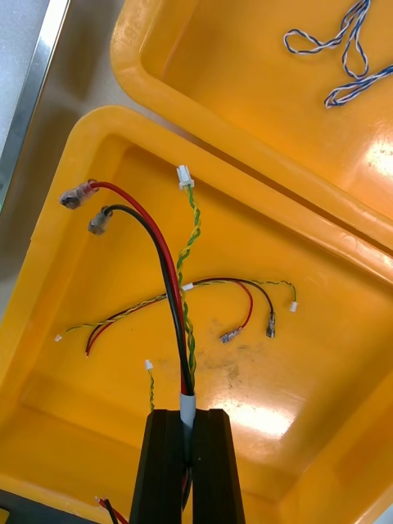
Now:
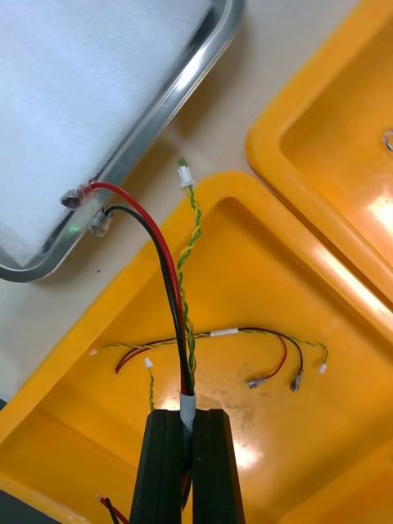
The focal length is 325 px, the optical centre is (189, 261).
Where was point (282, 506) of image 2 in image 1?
[297, 461]
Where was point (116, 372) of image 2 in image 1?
[87, 353]
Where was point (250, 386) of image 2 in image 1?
[223, 341]
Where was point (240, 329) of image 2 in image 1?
[195, 283]
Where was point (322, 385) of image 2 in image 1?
[300, 325]
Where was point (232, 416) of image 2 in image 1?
[217, 377]
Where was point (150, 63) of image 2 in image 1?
[19, 27]
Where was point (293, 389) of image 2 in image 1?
[269, 335]
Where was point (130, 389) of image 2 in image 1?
[106, 368]
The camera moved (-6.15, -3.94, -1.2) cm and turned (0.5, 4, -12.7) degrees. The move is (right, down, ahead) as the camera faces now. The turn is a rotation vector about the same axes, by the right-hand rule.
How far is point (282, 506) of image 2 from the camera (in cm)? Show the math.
Same point in image 1: (297, 461)
Lens distortion: small
With the camera's turn undone = (297, 461) rotated by (-0.5, -4, 12.7) degrees = (227, 478)
Disparity in x = 227 − 282 = -55 px
Pixels from centre = 227 − 189 = 38 px
Depth = (focal length × move right − pixels from centre × move ahead) ÷ disparity = (325 × (-6.15) − 38 × (-1.2)) ÷ (-55) = (-1998.75 − (-45.6)) ÷ (-55) = -1953.15 ÷ (-55) = 35.5 cm
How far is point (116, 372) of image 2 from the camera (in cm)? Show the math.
Same point in image 1: (87, 353)
Lens distortion: small
With the camera's turn undone = (87, 353) rotated by (-0.5, -4, 12.7) degrees = (43, 331)
Disparity in x = 43 − 116 = -73 px
Pixels from centre = 43 − 189 = -146 px
Depth = (focal length × move right − pixels from centre × move ahead) ÷ disparity = (325 × (-6.15) − (-146) × (-1.2)) ÷ (-73) = (-1998.75 − 175.2) ÷ (-73) = -2173.95 ÷ (-73) = 29.8 cm
